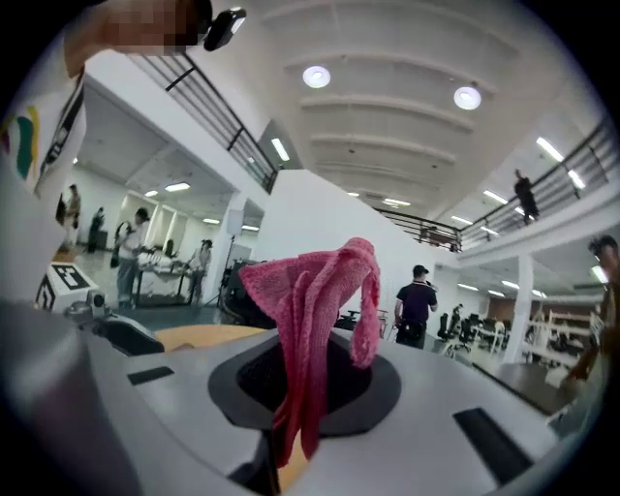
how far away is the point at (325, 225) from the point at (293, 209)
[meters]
About 0.86 m.
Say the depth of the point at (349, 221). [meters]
About 2.98 m.
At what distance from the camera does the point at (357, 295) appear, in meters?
About 2.68 m.
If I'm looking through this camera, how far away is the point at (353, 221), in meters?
About 2.97 m.
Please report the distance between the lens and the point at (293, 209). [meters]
About 3.28 m.
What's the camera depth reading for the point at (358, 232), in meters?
About 2.90 m.
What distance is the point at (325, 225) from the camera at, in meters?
About 3.05 m.
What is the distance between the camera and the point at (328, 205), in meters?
About 3.12 m.
